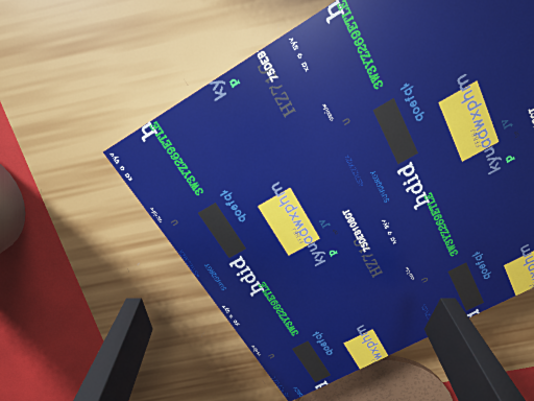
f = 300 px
### Which is more near to the fingers, the book or the spot at pixel [325, 62]?
The book

### sideways offset the spot at pixel [198, 207] vs gripper
Left 0.037 meters

### How far must the jaws travel forward to reach the level of the spot at pixel [91, 4]?
About 0.080 meters

### Give the lateral move that would center the gripper on the spot at pixel [91, 4].
Left 0.082 meters

